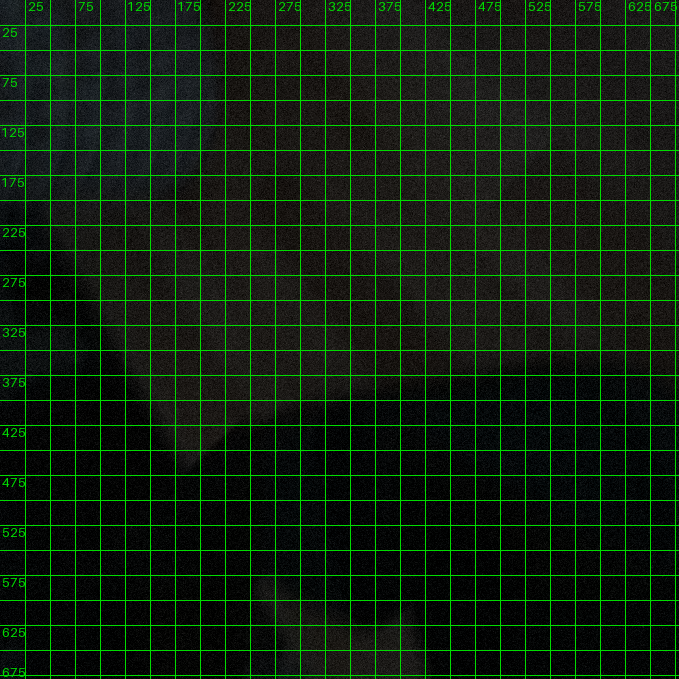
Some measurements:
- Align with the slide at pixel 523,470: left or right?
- right
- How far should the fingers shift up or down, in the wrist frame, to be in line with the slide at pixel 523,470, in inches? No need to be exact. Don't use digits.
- down by three inches
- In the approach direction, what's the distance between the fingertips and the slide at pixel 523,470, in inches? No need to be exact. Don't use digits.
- four inches
